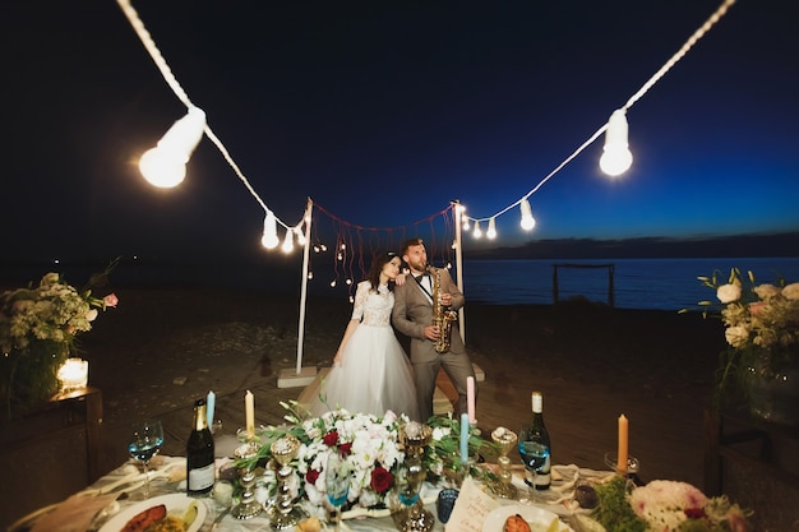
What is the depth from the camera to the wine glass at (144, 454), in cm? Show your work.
Opposite edges: (162, 428), (144, 494)
Physical span parallel to the image plane: about 32.0 cm
Span in the image = sqrt((162 - 144)^2 + (494 - 428)^2) = 68 px
Focal length: about 360 px
Depth = focal length * physical span / span in the image = 360 * 32.0 / 68 = 169.4 cm
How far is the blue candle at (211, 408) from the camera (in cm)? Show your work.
Opposite edges: (211, 390), (210, 430)
Physical span parallel to the image plane: about 20.2 cm
Span in the image = sqrt((211 - 210)^2 + (430 - 390)^2) = 40 px
Depth = focal length * physical span / span in the image = 360 * 20.2 / 40 = 181.8 cm
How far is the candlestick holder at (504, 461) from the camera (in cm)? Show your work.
Opposite edges: (503, 427), (503, 497)
Physical span parallel to the image plane: about 34.0 cm
Span in the image = 497 - 427 = 70 px
Depth = focal length * physical span / span in the image = 360 * 34.0 / 70 = 174.9 cm
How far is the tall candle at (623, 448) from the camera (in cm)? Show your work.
Opposite edges: (624, 414), (622, 474)
Physical span parallel to the image plane: about 26.6 cm
Span in the image = sqrt((624 - 622)^2 + (474 - 414)^2) = 60 px
Depth = focal length * physical span / span in the image = 360 * 26.6 / 60 = 159.6 cm
